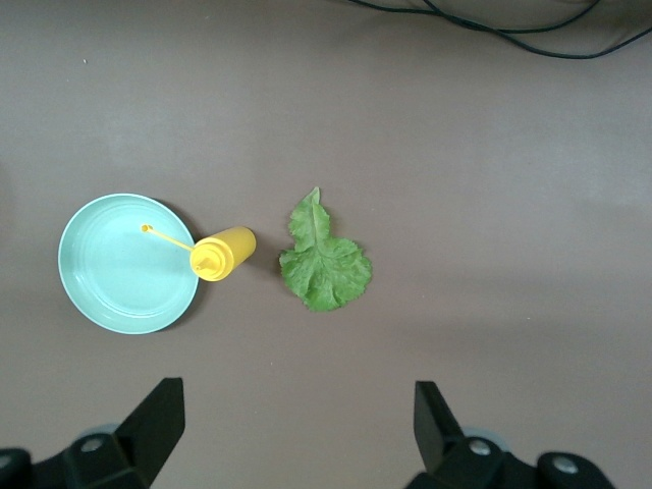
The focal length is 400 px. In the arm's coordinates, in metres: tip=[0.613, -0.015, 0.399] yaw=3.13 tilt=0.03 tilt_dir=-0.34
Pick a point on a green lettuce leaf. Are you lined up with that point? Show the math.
Green lettuce leaf: pixel (327, 270)
Where the gripper would land: (326, 259)
Error right in the picture: about 0.001 m
Error up in the picture: about -0.016 m
Picture right, in the arm's axes = (cos(yaw), sin(yaw)) = (cos(3.13), sin(3.13)) = (-1.000, 0.012)
Picture up, in the arm's axes = (-sin(yaw), cos(yaw)) = (-0.012, -1.000)
Move = error right * picture right + error up * picture up = 0.001 * (-1.000, 0.012) + (-0.016) * (-0.012, -1.000) = (-0.001, 0.016) m
New position = tip + move = (0.613, -0.015) + (-0.001, 0.016) = (0.612, 0.001) m
Length of the move = sqrt((-0.001)^2 + 0.016^2) = 0.016 m
Lined up (within 0.02 m)? 0.016 < 0.02, so yes
